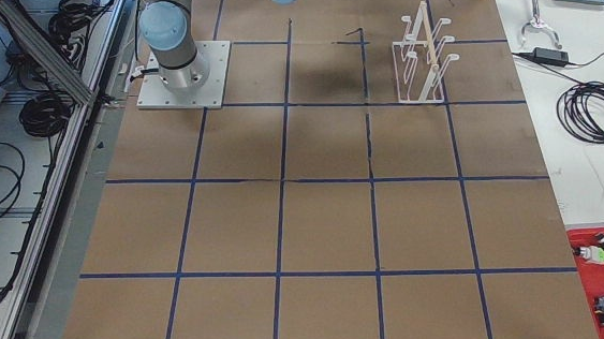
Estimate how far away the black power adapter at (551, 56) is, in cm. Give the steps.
Edges: (534, 53), (568, 59)
True size ≈ 11.4 cm
Size in the image = √((568 - 534)² + (59 - 53)²) = 35 px
Focal length ≈ 400 px
Depth = focal length · true size / size in the image = 400 · 11.4 / 35 = 130.3 cm
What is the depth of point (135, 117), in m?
1.159
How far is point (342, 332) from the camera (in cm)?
88.5
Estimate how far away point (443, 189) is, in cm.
104.4
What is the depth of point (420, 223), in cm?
100.2
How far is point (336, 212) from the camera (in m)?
1.019
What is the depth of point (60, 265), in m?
1.736
